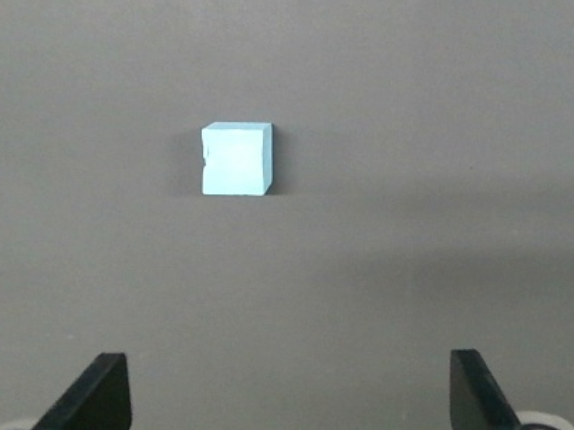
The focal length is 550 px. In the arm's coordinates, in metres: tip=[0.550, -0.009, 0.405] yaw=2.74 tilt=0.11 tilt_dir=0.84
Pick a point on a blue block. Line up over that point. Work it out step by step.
Blue block: at (235, 145)
Spot straight below the gripper: (330, 164)
Offset right in the image ≈ -0.086 m
Offset up in the image ≈ 0.028 m
Image right, in the arm's axes = (cos(yaw), sin(yaw)) = (cos(2.74), sin(2.74)) = (-0.920, 0.391)
Image up, in the arm's axes = (-sin(yaw), cos(yaw)) = (-0.391, -0.920)
Move = offset right × image right + offset up × image up = -0.086 × (-0.920, 0.391) + 0.028 × (-0.391, -0.920) = (0.068, -0.059) m
Goal = tip + move = (0.550, -0.009) + (0.068, -0.059) = (0.618, -0.068) m
Distance to move = √(0.068² + (-0.059)²) = 0.090 m
Lined up to begin with (within 0.02 m)? 0.090 ≥ 0.02, so no
